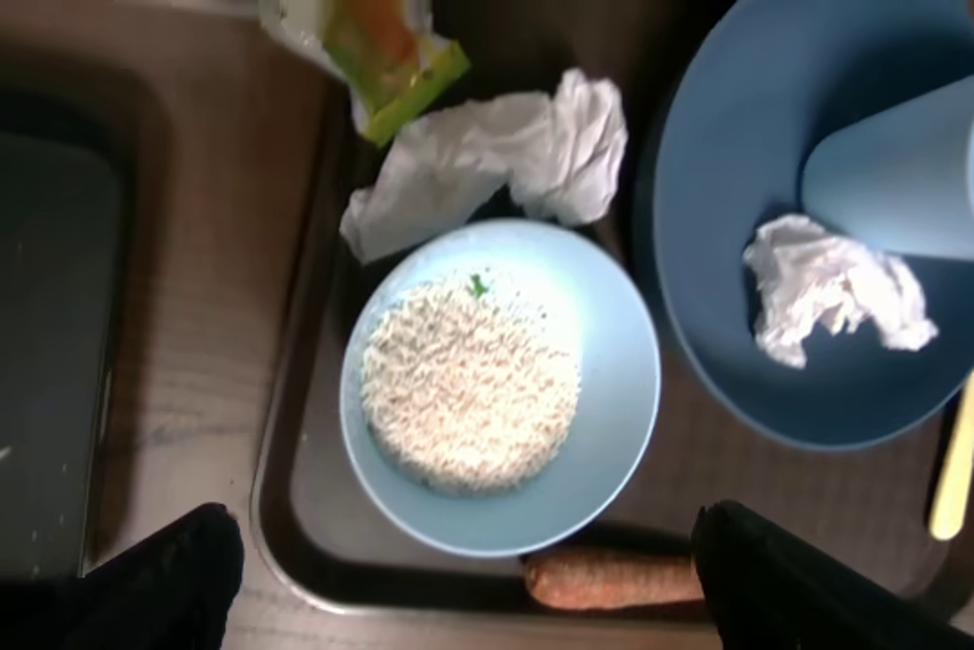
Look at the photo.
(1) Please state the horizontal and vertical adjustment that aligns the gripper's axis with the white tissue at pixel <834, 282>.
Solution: 16.3 cm right / 2.3 cm down
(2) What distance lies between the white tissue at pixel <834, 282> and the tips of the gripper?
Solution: 23.6 cm
